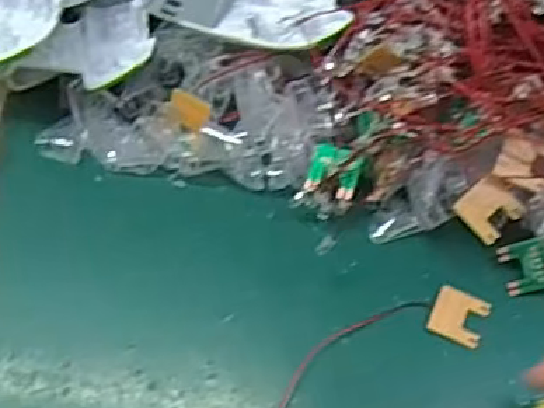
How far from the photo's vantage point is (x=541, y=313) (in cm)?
37.5

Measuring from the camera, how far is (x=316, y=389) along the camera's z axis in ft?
1.217

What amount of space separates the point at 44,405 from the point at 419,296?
19.1 cm

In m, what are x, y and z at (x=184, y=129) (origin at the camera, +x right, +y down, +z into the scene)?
(-0.046, -0.038, 0.423)

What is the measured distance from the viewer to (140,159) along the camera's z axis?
0.424 meters

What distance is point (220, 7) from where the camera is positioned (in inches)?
16.79

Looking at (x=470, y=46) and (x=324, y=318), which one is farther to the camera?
(x=324, y=318)

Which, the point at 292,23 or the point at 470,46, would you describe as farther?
the point at 292,23

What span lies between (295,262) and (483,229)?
9.6cm

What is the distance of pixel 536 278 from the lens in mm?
380

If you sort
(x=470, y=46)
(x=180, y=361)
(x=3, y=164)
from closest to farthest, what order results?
(x=470, y=46) → (x=180, y=361) → (x=3, y=164)

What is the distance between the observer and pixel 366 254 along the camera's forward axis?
0.399 meters

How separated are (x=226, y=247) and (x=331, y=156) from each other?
7.2 centimetres

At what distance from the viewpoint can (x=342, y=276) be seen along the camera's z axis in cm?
39.5

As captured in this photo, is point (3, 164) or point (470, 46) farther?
point (3, 164)

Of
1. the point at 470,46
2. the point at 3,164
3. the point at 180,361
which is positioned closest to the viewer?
the point at 470,46

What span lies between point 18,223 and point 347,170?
17.5 centimetres

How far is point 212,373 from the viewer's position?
0.378 meters

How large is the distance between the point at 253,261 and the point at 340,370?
2.89 inches

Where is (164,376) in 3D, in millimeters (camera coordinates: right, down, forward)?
(-52, 85, 379)

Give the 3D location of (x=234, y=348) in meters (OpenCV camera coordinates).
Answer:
(-0.018, 0.072, 0.382)

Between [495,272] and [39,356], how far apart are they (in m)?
0.231

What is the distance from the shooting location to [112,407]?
0.374 meters
